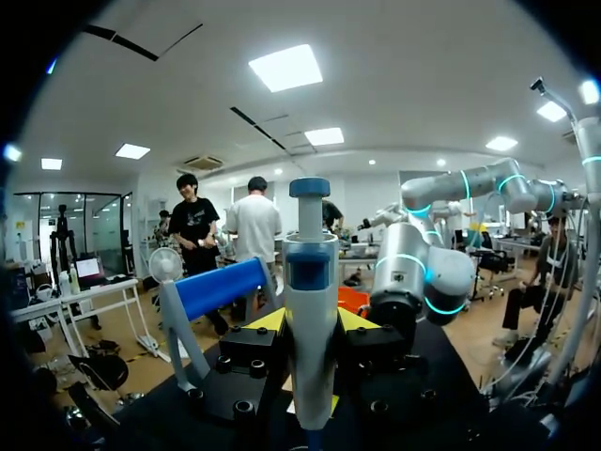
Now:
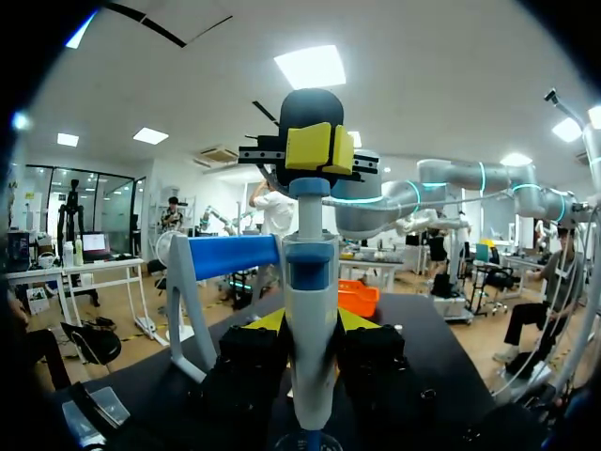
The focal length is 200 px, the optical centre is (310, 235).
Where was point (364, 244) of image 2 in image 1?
[355, 240]
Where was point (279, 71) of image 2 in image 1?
[255, 76]
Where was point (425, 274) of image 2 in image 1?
hidden
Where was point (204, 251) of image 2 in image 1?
[192, 291]
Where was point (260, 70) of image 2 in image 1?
[236, 76]
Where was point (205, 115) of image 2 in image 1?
[184, 125]
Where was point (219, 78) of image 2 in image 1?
[195, 88]
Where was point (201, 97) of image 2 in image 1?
[179, 108]
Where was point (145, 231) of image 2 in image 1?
[136, 247]
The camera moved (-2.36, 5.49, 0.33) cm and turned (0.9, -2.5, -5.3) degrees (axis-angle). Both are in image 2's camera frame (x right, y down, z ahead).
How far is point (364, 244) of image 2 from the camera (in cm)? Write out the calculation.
Match in image 1: (355, 240)
Lens distortion: small
Corrected for the turn = (355, 240) rotated by (-0.9, 2.5, 5.3) degrees = (363, 248)
Shift in y = 248 - 244 = 4 px, too small to triangulate
Depth ≈ 257.7 cm
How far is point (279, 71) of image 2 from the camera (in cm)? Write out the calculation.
Match in image 1: (255, 76)
Lens distortion: too large to triangulate
Depth ≈ 151.8 cm
